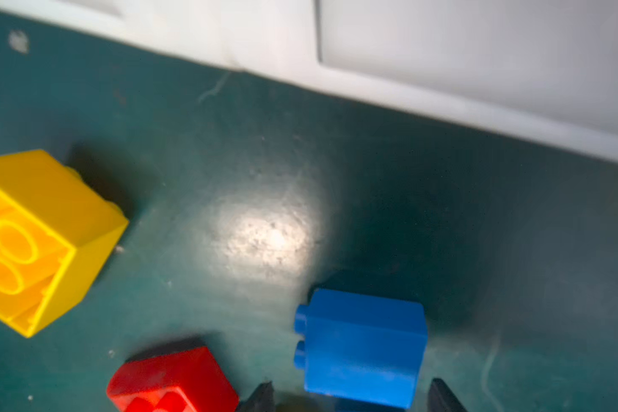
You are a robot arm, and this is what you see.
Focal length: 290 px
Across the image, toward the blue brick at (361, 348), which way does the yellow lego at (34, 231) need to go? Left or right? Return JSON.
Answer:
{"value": "right"}
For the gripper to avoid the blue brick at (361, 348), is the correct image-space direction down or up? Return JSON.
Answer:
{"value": "down"}
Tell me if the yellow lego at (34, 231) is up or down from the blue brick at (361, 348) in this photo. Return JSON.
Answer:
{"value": "up"}
